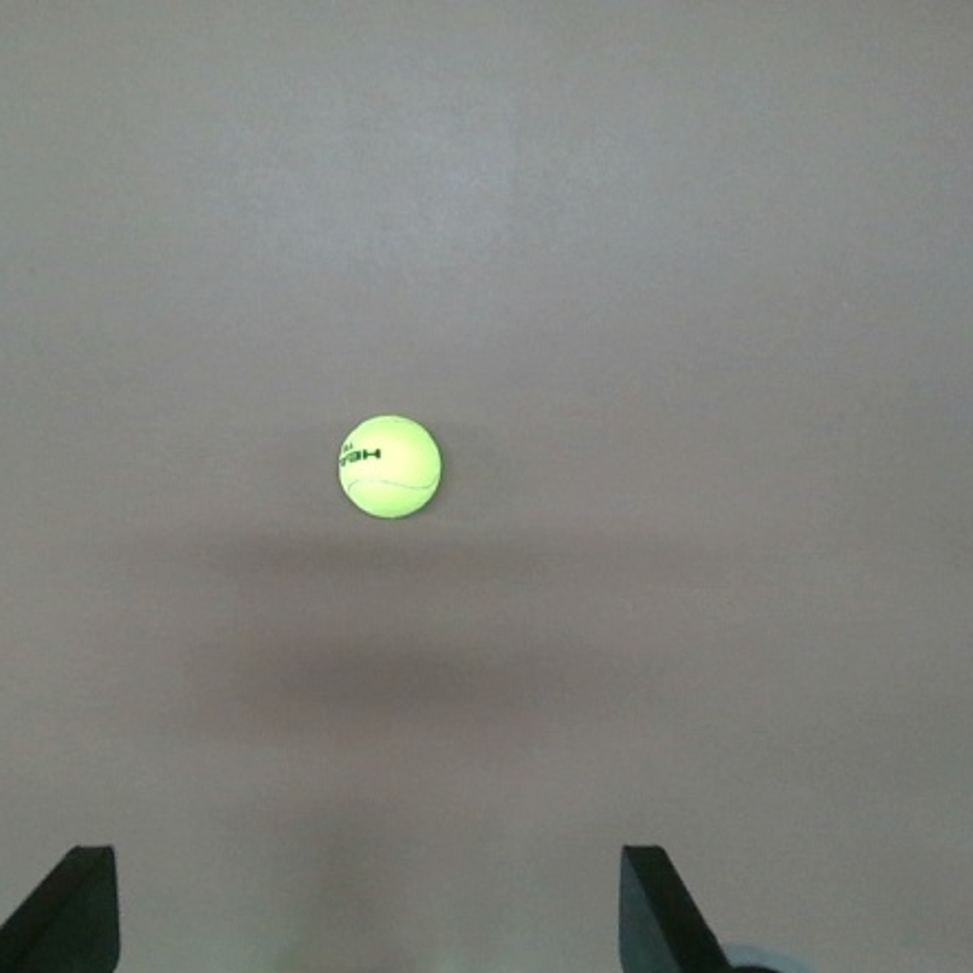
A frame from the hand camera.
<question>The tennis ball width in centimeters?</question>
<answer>The tennis ball: about 6 cm.</answer>
